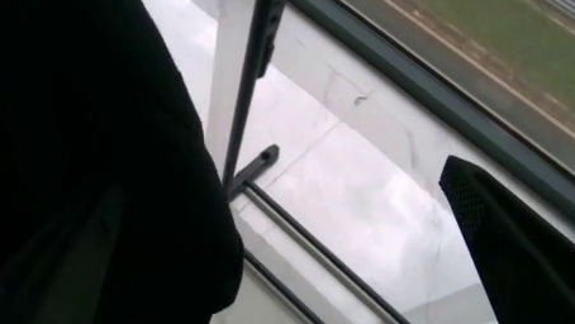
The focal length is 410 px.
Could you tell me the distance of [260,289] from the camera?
1.02 meters

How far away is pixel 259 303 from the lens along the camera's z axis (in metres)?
1.00

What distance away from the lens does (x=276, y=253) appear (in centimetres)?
108.6

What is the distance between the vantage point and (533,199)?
1.36m

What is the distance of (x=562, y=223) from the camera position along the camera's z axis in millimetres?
1339

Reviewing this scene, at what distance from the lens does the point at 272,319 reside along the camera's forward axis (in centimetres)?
99.2

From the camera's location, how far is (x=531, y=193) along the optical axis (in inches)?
53.97

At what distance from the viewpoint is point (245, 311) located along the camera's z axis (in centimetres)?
98.1

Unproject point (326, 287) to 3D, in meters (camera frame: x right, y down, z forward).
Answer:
(0.099, 0.330, 1.077)

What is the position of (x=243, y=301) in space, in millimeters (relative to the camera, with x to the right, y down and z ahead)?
(-108, 342, 987)

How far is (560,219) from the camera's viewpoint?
4.403 ft
